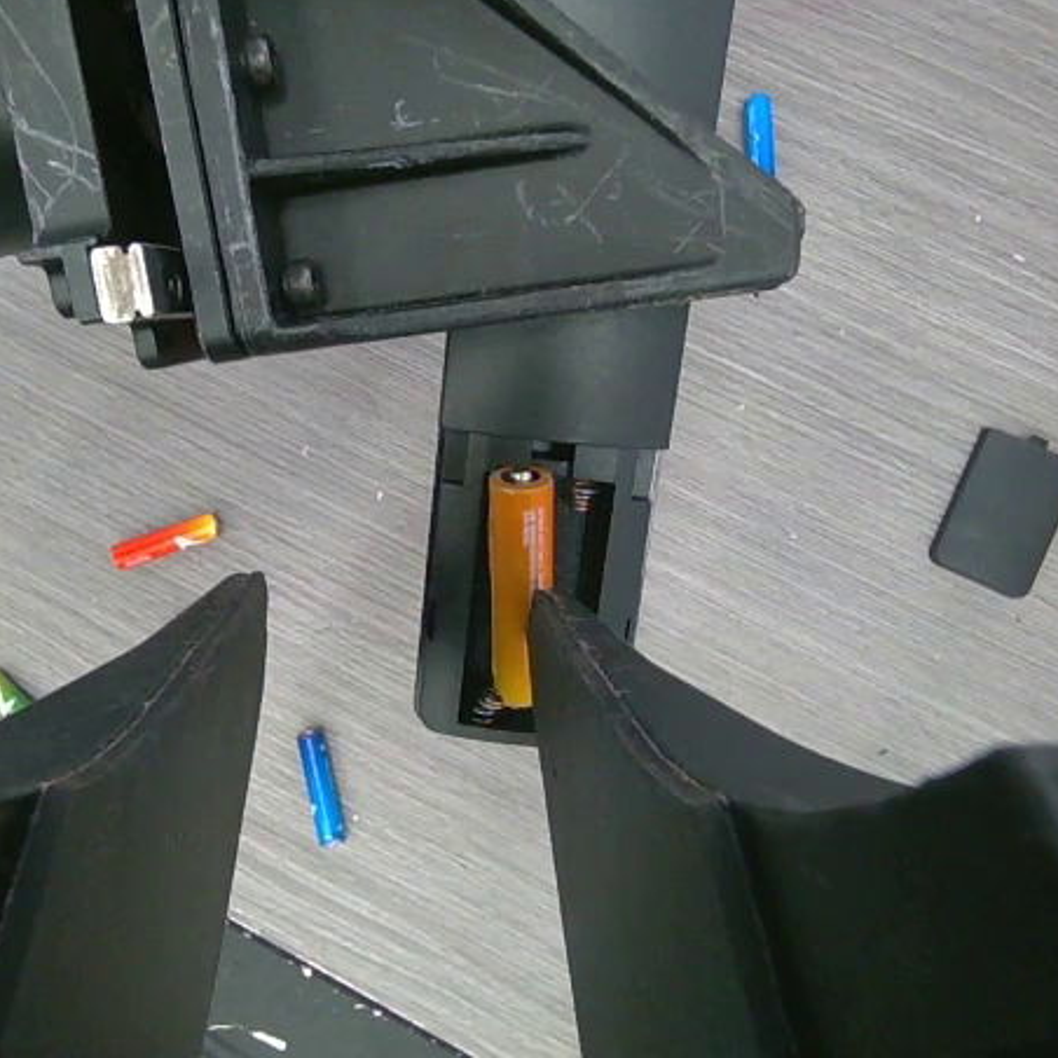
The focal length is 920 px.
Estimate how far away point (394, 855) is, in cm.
34.9
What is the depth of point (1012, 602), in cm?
34.4
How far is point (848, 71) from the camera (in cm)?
36.2
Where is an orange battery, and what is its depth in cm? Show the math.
Location: (518, 548)
Endpoints: (520, 466), (520, 708)
Apparent size = 708 - 466 = 242 px
Actual size ~ 4.1 cm
Distance = focal length * actual size / apparent size = 920 * 4.1 / 242 = 15.6 cm
